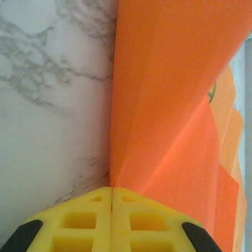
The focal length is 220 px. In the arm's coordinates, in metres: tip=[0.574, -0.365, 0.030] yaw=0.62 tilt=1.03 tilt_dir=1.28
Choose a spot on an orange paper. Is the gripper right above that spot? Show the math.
Orange paper: pixel (172, 99)
Where the gripper would land: (94, 195)
Error right in the picture: about 0.025 m
Error up in the picture: about 0.046 m
Picture right, in the arm's axes = (cos(yaw), sin(yaw)) = (cos(0.62), sin(0.62)) = (0.814, 0.581)
Picture up, in the arm's axes = (-sin(yaw), cos(yaw)) = (-0.581, 0.814)
Move = error right * picture right + error up * picture up = 0.025 * (0.814, 0.581) + 0.046 * (-0.581, 0.814) = (-0.006, 0.052) m
New position = tip + move = (0.574, -0.365) + (-0.006, 0.052) = (0.568, -0.313) m
Distance to move = sqrt((-0.006)^2 + 0.052^2) = 0.052 m
Lined up (within 0.02 m)? 0.052 >= 0.02, so no
